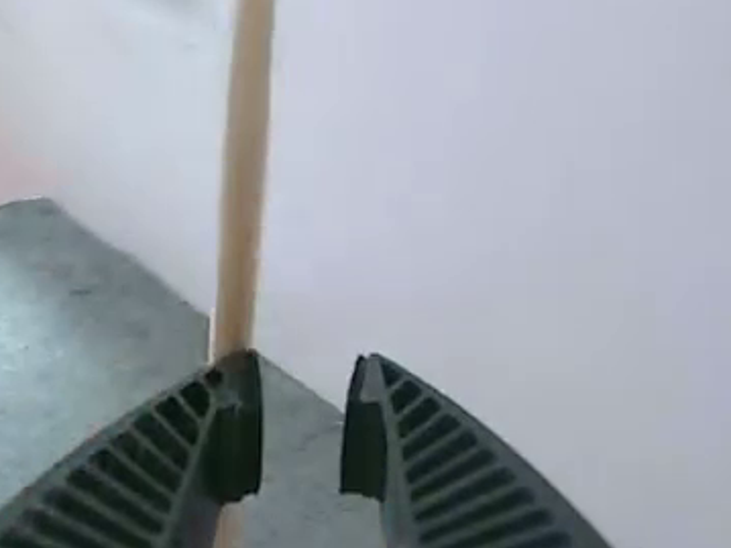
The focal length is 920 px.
Is the point at <617, 141> less than 0.3 m from the camera?
1) Yes 2) No
2) No

Work out how far the point at <560, 31> is from the point at <617, 141>.
1) 0.066 m 2) 0.041 m 3) 0.026 m 4) 0.016 m
1) 0.066 m

camera to the point at <548, 345> distance pls
1) 0.280 m 2) 0.535 m
2) 0.535 m

Distance, the point at <127, 514> to the point at <414, 60>?
1) 0.879 m 2) 0.471 m 3) 3.061 m 4) 1.640 m
2) 0.471 m

which one is more distant the point at <560, 31> or the point at <127, 514>
1) the point at <127, 514> 2) the point at <560, 31>
2) the point at <560, 31>

Is the gap between the camera and the point at <343, 157> smaller than 0.2 m?
1) Yes 2) No
2) No

Give me the depth of the point at <414, 60>.
1) 0.952 m 2) 0.174 m 3) 0.306 m 4) 0.540 m
4) 0.540 m

Kindly provide the distance between the point at <343, 157> and the point at <548, 345>.
1) 0.117 m 2) 0.175 m
2) 0.175 m

